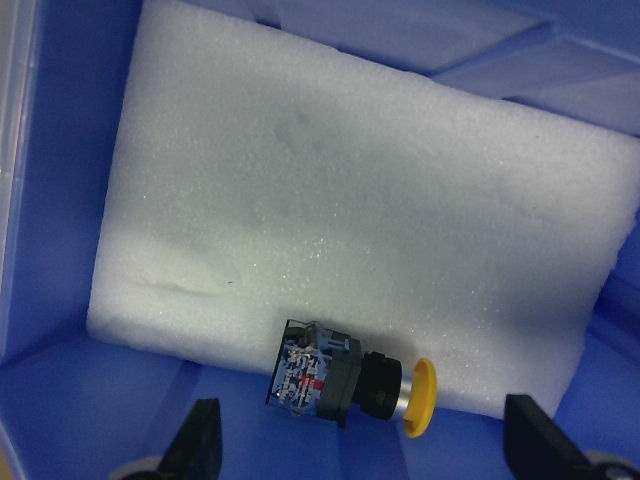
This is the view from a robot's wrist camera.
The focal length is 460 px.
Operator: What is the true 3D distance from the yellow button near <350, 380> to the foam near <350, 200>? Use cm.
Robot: The distance is about 9 centimeters.
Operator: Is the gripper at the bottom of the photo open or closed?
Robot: Open
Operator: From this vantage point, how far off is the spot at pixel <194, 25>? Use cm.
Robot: About 21 centimeters from the camera.
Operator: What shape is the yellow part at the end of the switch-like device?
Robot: A round disc
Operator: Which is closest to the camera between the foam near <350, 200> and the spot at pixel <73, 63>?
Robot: It looks like the spot at pixel <73, 63> is nearer.
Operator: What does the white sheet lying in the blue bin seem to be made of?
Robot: Foam
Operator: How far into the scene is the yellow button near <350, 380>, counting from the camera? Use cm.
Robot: Around 22 centimeters.
